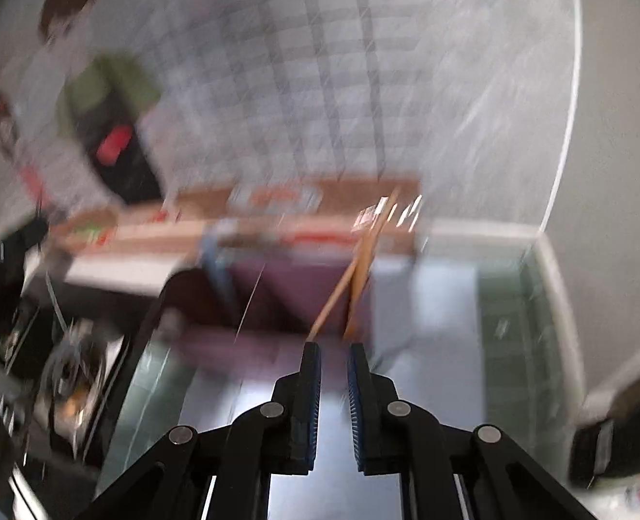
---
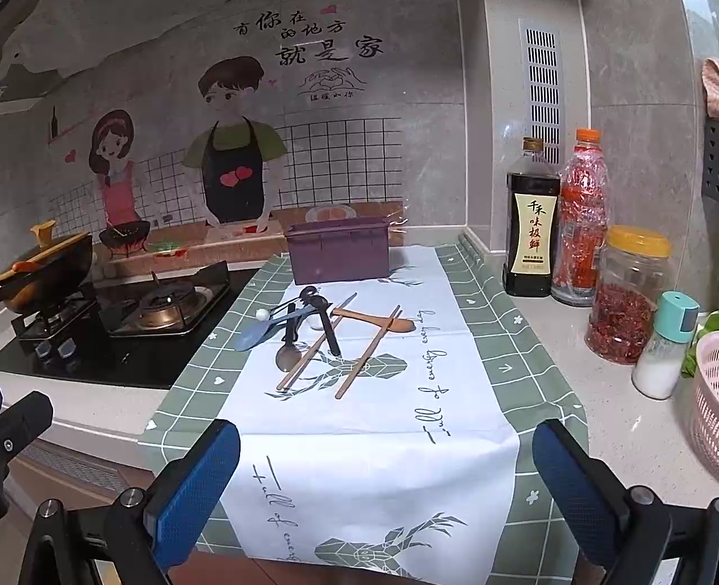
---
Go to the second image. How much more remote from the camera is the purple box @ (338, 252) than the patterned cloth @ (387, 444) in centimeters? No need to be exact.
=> 36 centimetres
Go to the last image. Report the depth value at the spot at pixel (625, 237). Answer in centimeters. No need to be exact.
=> 32 centimetres
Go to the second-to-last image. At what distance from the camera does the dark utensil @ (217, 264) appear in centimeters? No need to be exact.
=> 26 centimetres
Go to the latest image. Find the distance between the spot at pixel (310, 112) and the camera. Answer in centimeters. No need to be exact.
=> 70 centimetres
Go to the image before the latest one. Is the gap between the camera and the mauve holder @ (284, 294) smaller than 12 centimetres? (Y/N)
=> N
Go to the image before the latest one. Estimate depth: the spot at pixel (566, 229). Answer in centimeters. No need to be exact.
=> 21 centimetres
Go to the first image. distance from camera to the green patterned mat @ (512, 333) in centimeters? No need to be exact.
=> 25 centimetres
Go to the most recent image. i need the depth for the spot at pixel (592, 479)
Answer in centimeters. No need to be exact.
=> 6 centimetres
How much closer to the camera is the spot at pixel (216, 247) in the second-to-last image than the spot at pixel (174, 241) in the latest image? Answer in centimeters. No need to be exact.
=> 59 centimetres
